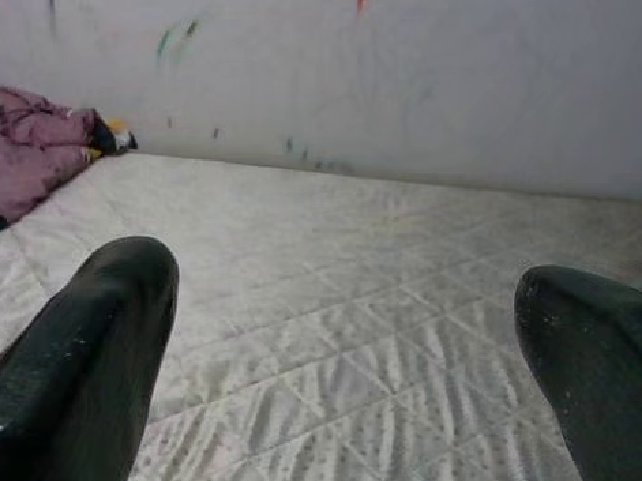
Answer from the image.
The surface at [425, 206] lies at roughly 1.195 meters from the camera.
The range from the camera to the surface at [530, 307] is 0.099 meters.
Seen from the camera, the surface at [330, 57] lies at a depth of 1.261 meters.
The range from the camera to the surface at [475, 478] is 0.571 meters.
Between the surface at [573, 338] and the surface at [286, 474], the more distant from the lens is the surface at [286, 474].
